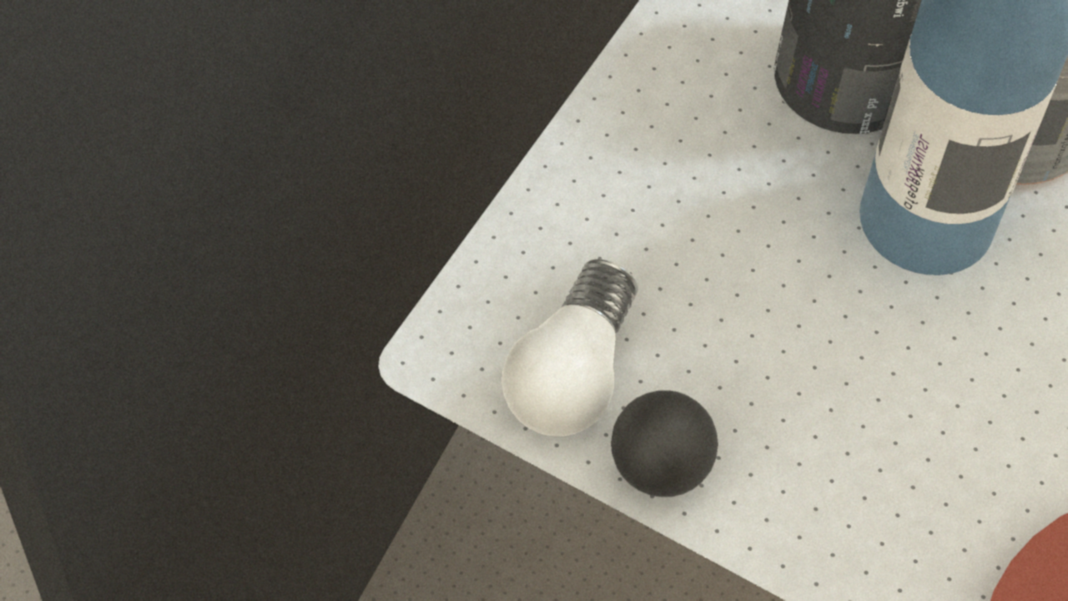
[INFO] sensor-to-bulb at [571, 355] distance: 84.8 cm
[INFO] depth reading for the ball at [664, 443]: 83.4 cm
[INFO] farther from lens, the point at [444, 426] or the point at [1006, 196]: The point at [444, 426]
